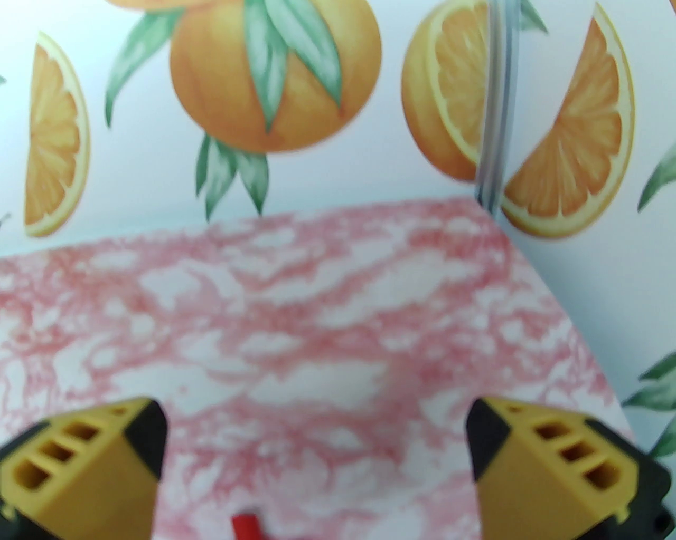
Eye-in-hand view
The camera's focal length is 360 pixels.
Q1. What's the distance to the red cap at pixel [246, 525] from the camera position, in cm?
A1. 16.6

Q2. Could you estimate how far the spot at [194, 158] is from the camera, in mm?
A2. 447

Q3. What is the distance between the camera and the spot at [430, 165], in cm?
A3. 48.6

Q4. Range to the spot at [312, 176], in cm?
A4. 48.2

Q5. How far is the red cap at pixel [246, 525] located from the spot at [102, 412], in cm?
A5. 15.8

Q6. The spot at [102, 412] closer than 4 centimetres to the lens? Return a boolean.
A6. false

